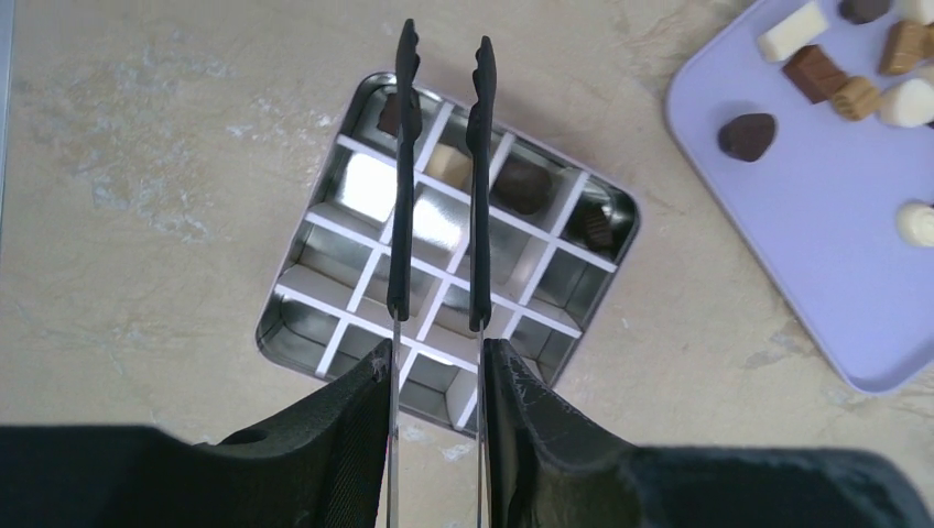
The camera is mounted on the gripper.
- jaw tips to the lilac tray seen at (812, 200) forward along the gripper's pointing direction (cm): 18.4
- the lilac tray seen at (812, 200) offset left or right of the jaws (cm; positive means right): +25.3
